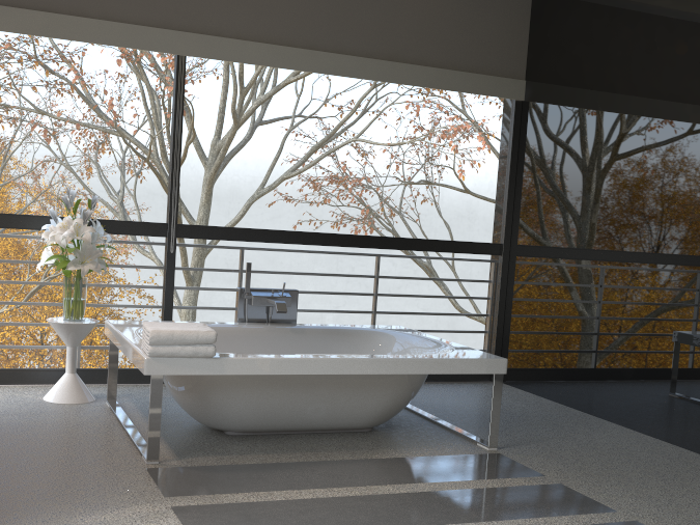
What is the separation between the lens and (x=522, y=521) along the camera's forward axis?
12.5 feet

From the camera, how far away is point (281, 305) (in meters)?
5.65

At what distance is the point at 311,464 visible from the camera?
175 inches

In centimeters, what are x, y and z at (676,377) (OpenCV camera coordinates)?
(193, 68, 542)

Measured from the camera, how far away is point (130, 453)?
4414 millimetres

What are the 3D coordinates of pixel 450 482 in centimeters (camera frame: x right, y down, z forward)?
(47, 104, 429)

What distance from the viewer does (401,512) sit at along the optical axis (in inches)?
150

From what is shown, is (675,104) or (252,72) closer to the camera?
(675,104)

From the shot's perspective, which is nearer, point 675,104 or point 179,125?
point 675,104

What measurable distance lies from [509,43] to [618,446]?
3.23 meters

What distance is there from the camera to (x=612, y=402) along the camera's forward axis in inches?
234

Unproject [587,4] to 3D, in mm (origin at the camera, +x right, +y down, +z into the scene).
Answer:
(1636, -1774, 6400)

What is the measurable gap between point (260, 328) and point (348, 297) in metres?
2.71

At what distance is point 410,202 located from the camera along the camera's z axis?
865cm

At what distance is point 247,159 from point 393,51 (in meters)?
1.90

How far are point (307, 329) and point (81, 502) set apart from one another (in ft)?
7.62

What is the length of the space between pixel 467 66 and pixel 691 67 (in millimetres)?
1843

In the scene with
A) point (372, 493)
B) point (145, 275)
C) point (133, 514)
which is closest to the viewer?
point (133, 514)

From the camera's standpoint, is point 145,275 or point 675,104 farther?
point 145,275

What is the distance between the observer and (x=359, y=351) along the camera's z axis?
19.0 feet

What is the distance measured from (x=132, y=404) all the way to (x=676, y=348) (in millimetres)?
3263

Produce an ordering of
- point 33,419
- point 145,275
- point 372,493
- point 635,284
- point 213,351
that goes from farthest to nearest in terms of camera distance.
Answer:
point 145,275 → point 635,284 → point 33,419 → point 213,351 → point 372,493

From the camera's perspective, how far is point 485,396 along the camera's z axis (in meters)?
6.53
